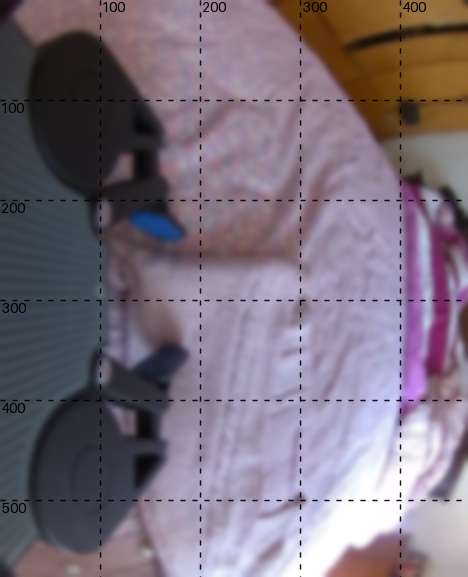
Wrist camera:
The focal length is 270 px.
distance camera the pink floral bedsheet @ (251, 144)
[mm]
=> approx. 230 mm
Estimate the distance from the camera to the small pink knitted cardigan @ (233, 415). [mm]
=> approx. 190 mm
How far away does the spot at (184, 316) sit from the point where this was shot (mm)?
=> approx. 157 mm
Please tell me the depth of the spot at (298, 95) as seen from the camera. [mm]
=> approx. 310 mm
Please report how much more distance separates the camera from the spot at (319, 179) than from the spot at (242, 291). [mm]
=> approx. 153 mm
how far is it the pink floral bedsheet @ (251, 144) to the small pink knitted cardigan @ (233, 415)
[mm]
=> approx. 240 mm
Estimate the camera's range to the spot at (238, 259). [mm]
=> approx. 194 mm
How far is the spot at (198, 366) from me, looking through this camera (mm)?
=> approx. 166 mm
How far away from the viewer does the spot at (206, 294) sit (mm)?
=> approx. 168 mm
